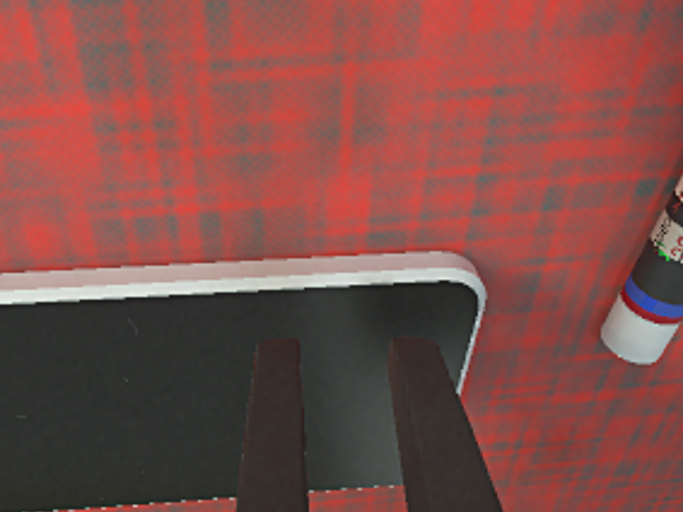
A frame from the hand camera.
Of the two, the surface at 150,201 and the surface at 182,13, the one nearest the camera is the surface at 182,13.
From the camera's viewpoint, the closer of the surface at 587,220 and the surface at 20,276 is the surface at 20,276.
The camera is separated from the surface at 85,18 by 0.097 m.
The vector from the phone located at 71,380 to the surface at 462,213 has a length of 0.088 m.
